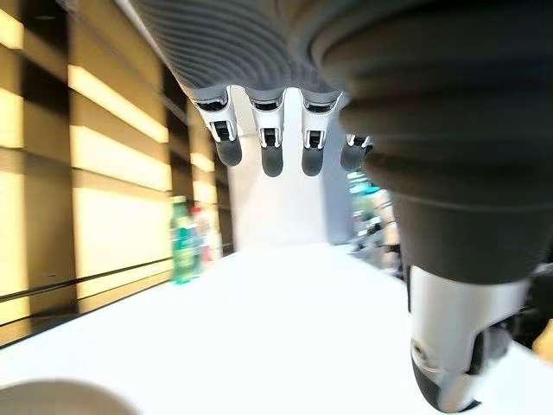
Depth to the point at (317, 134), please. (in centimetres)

Roughly 16.7 centimetres.

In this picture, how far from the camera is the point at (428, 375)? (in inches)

The depth is 3.0 inches.

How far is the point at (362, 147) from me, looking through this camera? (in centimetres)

That's 16.7 centimetres.

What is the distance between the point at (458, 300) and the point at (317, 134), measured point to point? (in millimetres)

Best guess: 128 millimetres.

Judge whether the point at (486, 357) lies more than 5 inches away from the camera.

nope

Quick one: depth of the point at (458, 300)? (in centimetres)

Roughly 6.4 centimetres.

